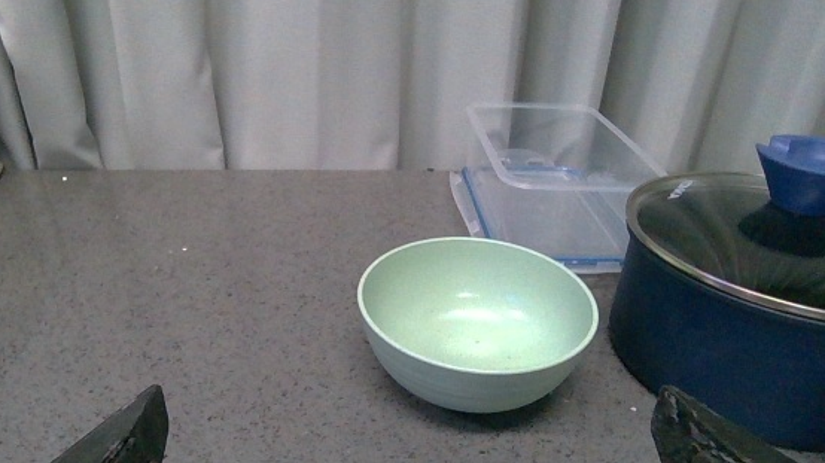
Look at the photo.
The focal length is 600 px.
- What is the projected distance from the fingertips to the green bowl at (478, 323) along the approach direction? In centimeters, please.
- Around 25.3cm forward.
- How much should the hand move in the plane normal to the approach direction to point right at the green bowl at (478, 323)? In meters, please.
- The gripper should go 0.078m right and 0.163m down.
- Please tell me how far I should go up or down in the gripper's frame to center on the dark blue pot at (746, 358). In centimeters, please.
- Go 12.4cm down.
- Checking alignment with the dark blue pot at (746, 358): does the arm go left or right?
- From what I can see, right.
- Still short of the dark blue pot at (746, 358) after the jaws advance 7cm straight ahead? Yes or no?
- yes
